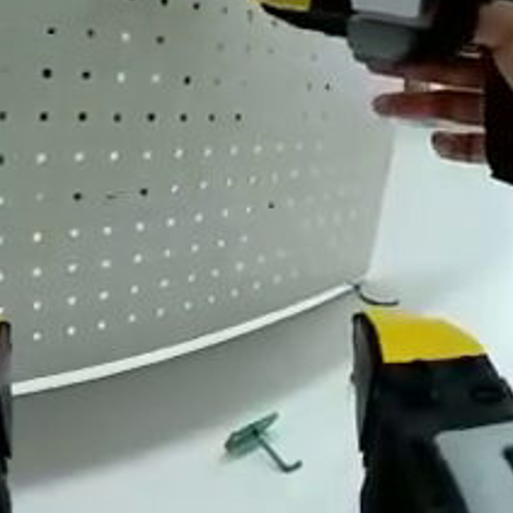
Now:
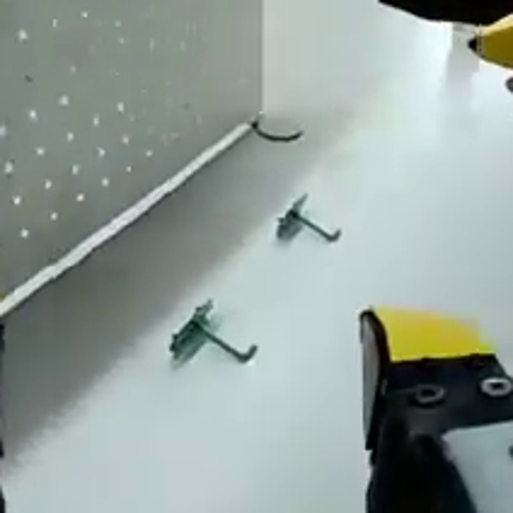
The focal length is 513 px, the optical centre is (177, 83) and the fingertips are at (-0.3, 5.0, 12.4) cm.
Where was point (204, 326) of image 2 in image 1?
[261, 434]
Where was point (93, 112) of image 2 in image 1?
[194, 239]
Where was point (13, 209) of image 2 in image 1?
[98, 301]
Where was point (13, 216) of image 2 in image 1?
[96, 307]
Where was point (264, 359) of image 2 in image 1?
[308, 474]
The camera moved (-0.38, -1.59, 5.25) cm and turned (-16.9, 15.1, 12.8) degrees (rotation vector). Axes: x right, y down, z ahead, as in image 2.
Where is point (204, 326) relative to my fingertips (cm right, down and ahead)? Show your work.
Same point in image 1: (261, 434)
Lens distortion: too large to triangulate
Estimated depth ≈ 29.3 cm
Right of the camera ≈ 1.7 cm
Down from the camera ≈ 15.1 cm
Offset = (right, down, depth) - fingertips = (1.7, 15.1, 29.3) - (-0.3, 5.0, 12.4) = (2.0, 10.1, 16.9) cm
Between the fingers? no
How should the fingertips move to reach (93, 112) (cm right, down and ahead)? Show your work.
Same point in image 1: (194, 239)
Lens distortion: too large to triangulate
Estimated depth ≈ 35.5 cm
Right of the camera = (x - centre x) * depth / focal length = (93 - 177) * 35.5 / 513 = -5.8 cm
Down from the camera = (y - centre y) * depth / focal length = (112 - 83) * 35.5 / 513 = 2.0 cm
Offset = (right, down, depth) - fingertips = (-5.8, 2.0, 35.5) - (-0.3, 5.0, 12.4) = (-5.5, -3.0, 23.1) cm
Between the fingers? no
